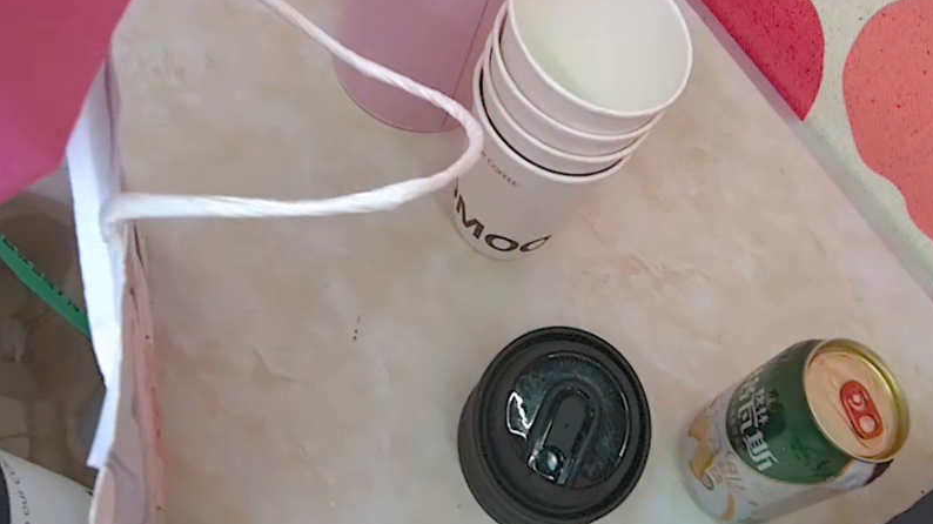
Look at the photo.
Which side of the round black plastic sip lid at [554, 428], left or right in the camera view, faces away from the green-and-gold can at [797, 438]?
Left.

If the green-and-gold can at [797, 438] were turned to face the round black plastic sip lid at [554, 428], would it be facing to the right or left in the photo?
Left.

